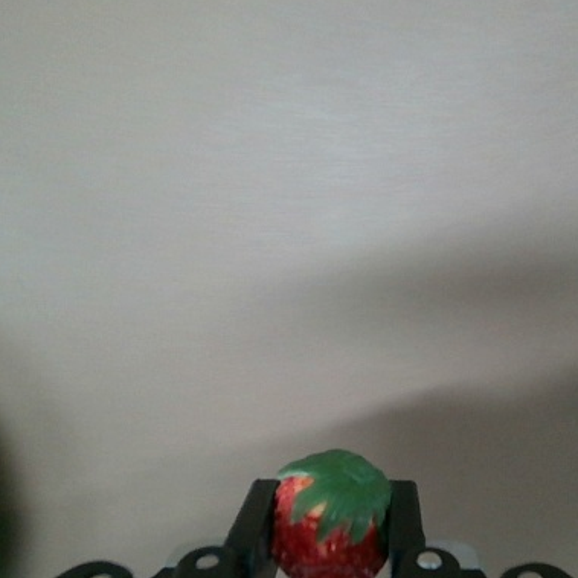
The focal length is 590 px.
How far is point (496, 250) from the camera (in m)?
0.214
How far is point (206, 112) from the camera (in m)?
0.220
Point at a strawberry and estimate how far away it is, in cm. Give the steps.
Location: (331, 494)
Edges: (275, 520), (383, 526)
Apparent size = sqrt((383 - 275)**2 + (526 - 520)**2) = 108 px
Real size ~ 2.6 cm
Depth = focal length * real size / apparent size = 590 * 2.6 / 108 = 14.2 cm
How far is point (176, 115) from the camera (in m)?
0.221
